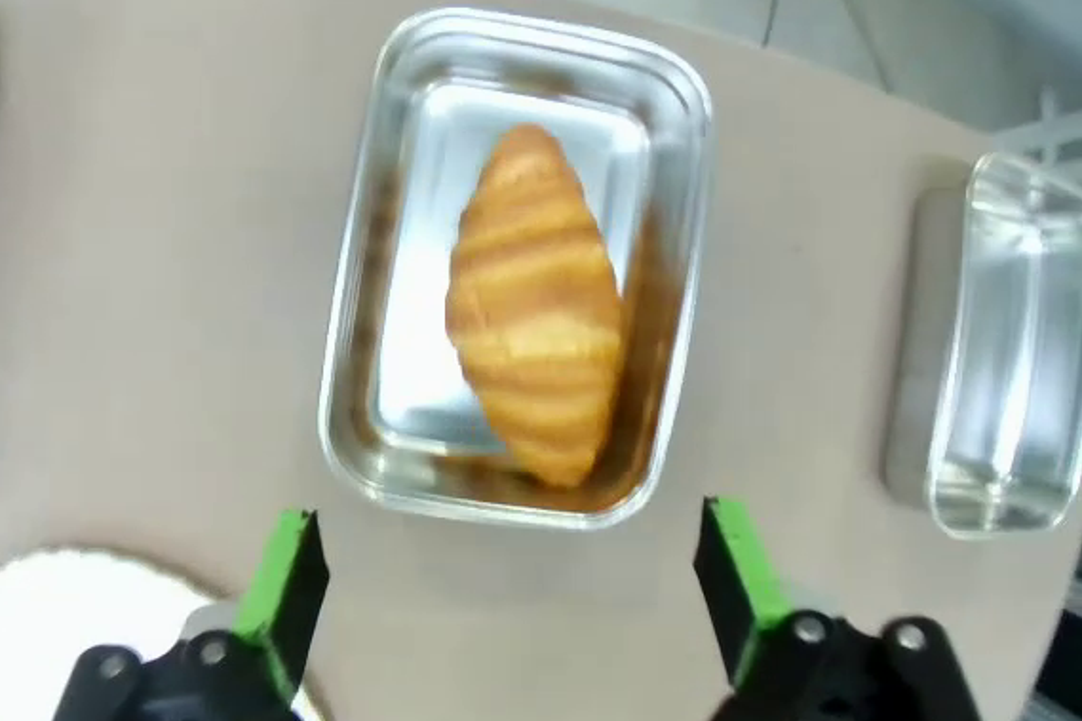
Judging true size, the larger of the bread at column 533, row 299 and the container at column 461, row 73 is the container.
The distance of the container at column 461, row 73 from the bread at column 533, row 299 is about 0.11 m.
Side to side, the width of the container at column 461, row 73 is about 0.13 m.
In this image, the depth of the container at column 461, row 73 is roughly 0.28 m.
The estimated depth of the bread at column 533, row 299 from the camera is 0.25 m.
